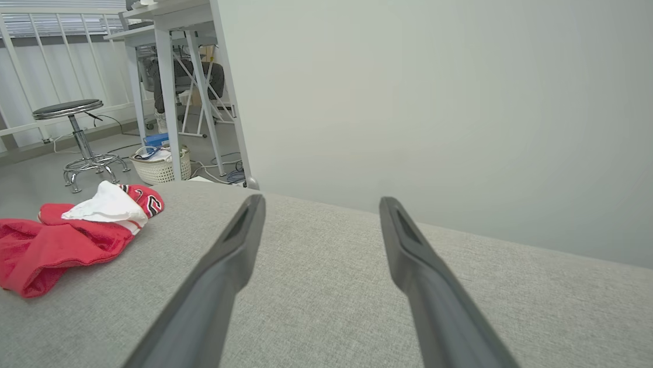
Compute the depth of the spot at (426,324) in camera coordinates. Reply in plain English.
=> I'd say 6.8 cm.
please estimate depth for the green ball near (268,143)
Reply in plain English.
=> I can't find the green ball in this picture.
